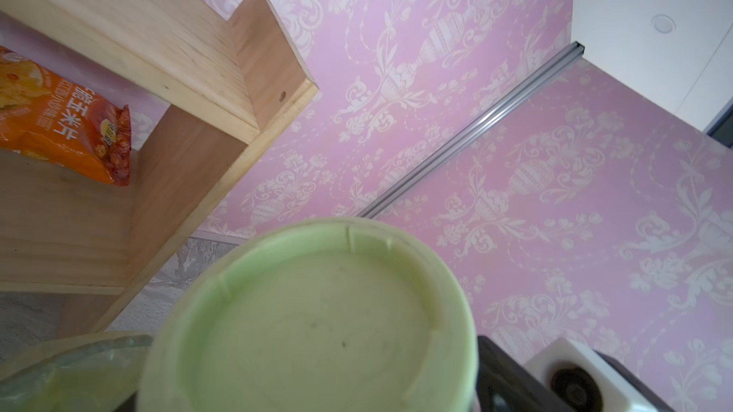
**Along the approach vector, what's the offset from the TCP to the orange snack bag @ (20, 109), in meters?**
0.198 m

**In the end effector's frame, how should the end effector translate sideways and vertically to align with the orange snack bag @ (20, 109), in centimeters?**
left 29.8 cm, up 4.1 cm

